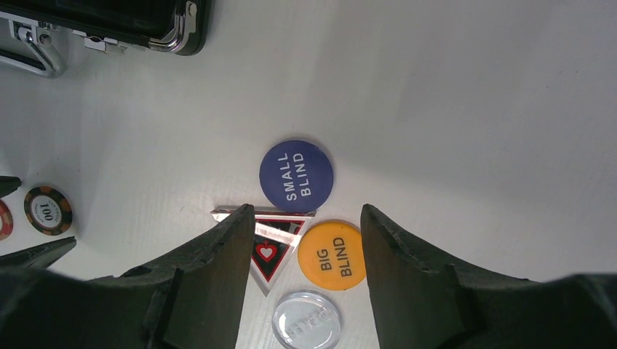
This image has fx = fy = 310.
How far is the red chip laterally from where the fingertips are?
Left 9.6 in.
Q: how far are the fingertips from the blue dealer button at 296,172?
Around 2.1 in.
If the gripper moves 1 in in the direction it points, is it still short of the red chip, or not? (yes/no)
Yes.
